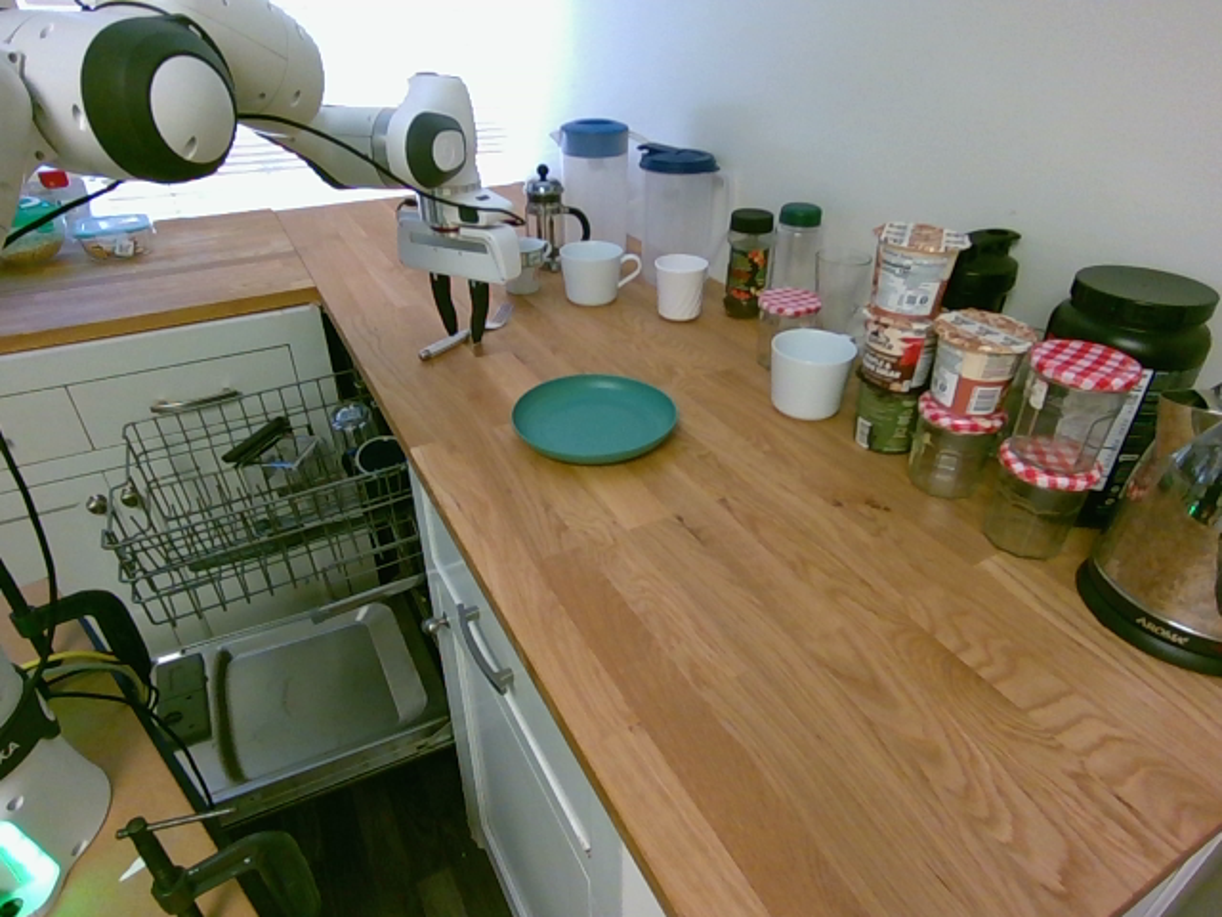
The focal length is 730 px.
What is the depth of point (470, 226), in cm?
96.8
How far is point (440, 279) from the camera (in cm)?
106.3
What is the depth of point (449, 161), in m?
0.887
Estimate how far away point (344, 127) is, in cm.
86.2
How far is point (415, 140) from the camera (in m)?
0.841
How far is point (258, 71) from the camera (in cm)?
60.8
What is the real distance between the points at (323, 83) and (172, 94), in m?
0.221
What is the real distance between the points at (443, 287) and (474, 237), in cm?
11.8
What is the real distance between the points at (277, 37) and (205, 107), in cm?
15.6
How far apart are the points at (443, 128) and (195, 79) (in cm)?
39.8
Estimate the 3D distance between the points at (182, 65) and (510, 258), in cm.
51.8
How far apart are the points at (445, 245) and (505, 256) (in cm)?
10.4
